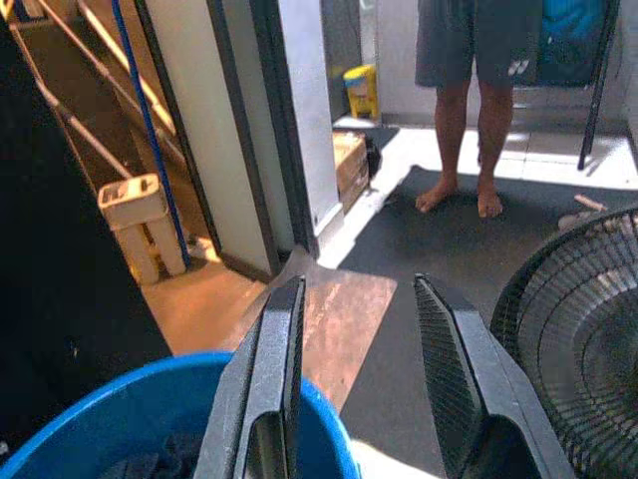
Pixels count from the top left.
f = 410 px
How much more distant than the spot at column 530, row 426 is the spot at column 296, row 197 in centimetres?
113.5
Could you check which is nearer to the camera, the spot at column 109, row 40 or the spot at column 373, row 224?
spot at column 109, row 40
I'm trying to figure out if the spot at column 459, row 444 or the spot at column 192, row 272 is closer to the camera. Which?
spot at column 459, row 444
How far away from the viewer does the spot at column 443, row 96 sit in centimetres?
133.2
Estimate how far the spot at column 296, row 197 lies from the spot at column 530, row 426 in the physical scene. I need it in centimetres.
114.8
how far between the spot at column 373, row 224 and the spot at column 109, row 40
I need it in centimetres.
101.5
